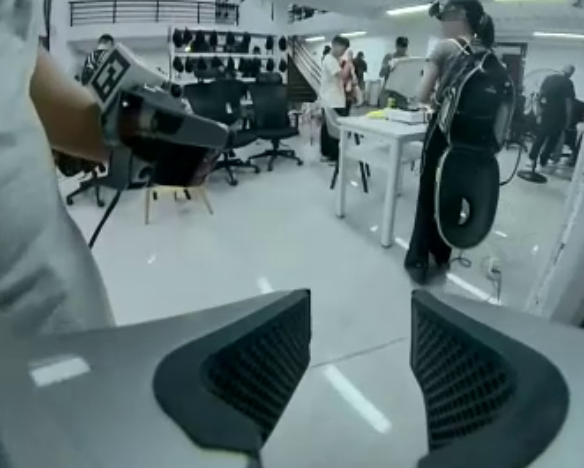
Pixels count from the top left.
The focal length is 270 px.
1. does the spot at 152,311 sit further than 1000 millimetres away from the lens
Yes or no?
yes
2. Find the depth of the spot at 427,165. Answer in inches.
45.9
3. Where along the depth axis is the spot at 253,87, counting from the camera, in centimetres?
301.5
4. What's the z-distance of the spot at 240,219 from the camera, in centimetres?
218.1
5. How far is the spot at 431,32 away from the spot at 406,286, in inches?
157.0
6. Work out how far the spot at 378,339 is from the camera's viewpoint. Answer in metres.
1.191
